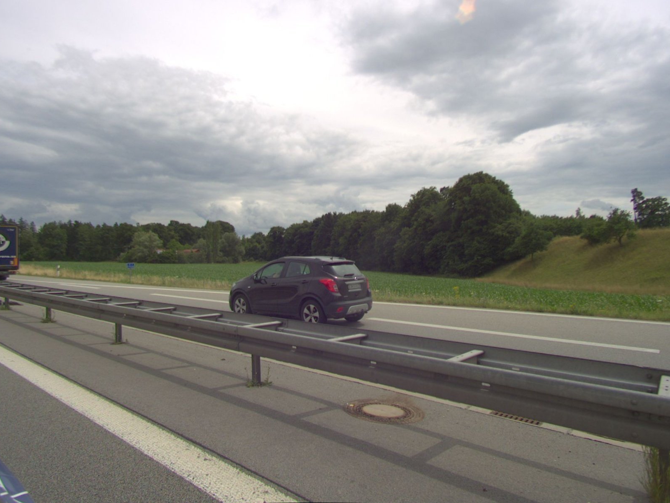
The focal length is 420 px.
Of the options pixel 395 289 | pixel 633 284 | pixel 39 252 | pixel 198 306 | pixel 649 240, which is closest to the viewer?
pixel 395 289

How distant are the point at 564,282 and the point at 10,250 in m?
76.2

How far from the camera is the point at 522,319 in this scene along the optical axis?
11067mm

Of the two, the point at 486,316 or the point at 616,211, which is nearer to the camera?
the point at 486,316

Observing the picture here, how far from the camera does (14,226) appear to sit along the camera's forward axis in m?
27.9

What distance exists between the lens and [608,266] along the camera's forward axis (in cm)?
7024

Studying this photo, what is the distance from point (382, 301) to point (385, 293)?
6.8 inches

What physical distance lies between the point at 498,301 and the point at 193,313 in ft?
32.1

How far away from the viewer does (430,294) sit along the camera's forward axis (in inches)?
366

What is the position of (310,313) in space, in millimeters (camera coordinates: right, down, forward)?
(-549, 1363, 9458)

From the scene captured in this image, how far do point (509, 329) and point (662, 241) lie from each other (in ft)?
249

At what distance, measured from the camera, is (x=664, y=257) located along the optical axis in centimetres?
6332

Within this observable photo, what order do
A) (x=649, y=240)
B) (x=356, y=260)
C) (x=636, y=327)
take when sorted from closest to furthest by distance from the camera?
(x=356, y=260)
(x=636, y=327)
(x=649, y=240)

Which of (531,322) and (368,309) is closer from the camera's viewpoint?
(368,309)

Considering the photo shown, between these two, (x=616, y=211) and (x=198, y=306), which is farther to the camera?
(x=616, y=211)

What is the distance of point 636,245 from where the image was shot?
72.3 m

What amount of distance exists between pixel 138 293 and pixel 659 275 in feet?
217

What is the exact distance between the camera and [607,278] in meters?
65.6

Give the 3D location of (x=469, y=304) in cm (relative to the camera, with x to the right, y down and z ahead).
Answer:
(440, 171, 1396)

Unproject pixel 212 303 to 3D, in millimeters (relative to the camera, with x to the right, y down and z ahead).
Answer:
(-4473, 1841, 15031)

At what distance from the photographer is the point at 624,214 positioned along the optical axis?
244 ft

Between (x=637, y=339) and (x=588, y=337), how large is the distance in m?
0.87

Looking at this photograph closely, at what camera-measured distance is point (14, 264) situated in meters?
27.9
